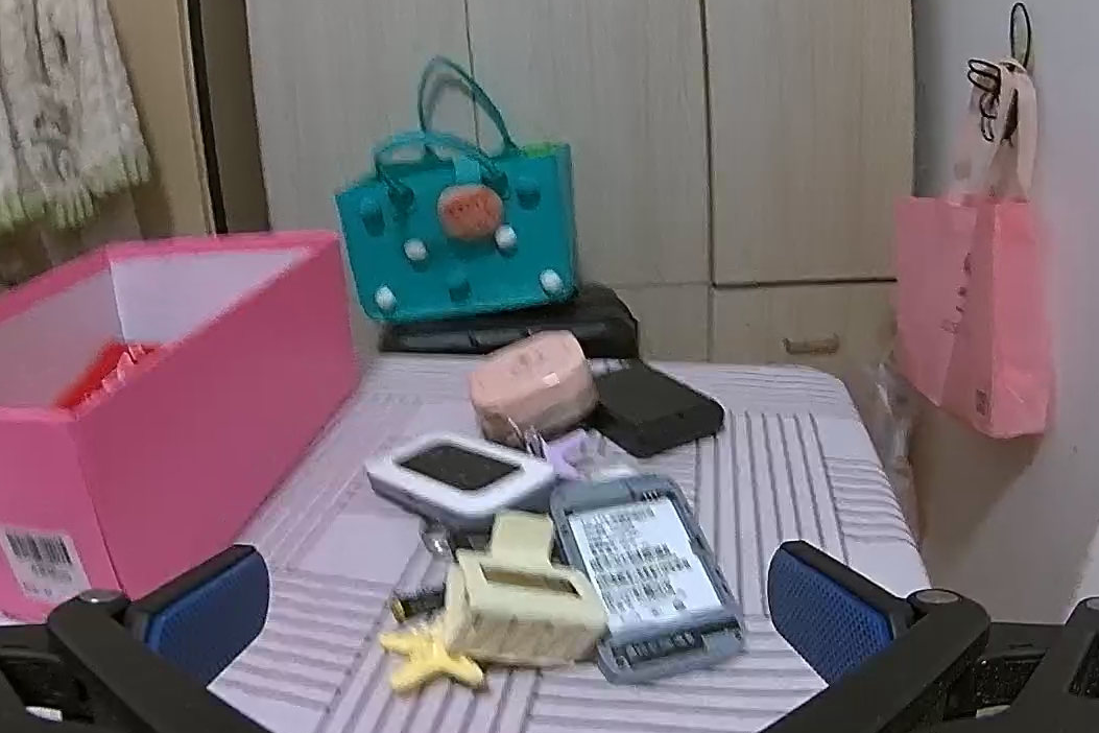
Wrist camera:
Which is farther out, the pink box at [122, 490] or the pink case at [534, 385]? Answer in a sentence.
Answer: Of the pink box at [122, 490] and the pink case at [534, 385], the more remote from the camera is the pink case.
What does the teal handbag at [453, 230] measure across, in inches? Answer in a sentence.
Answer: The teal handbag at [453, 230] is approximately 12.6 inches in width.
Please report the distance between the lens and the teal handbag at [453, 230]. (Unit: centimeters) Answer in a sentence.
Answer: The teal handbag at [453, 230] lies at roughly 99.9 centimeters from the camera.
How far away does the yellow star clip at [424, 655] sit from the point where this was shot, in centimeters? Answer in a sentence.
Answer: The depth of the yellow star clip at [424, 655] is 27.5 centimeters.
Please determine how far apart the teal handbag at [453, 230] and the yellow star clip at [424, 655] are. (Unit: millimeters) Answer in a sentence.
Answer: Taking depth into account, the teal handbag at [453, 230] and the yellow star clip at [424, 655] are 784 millimeters apart.
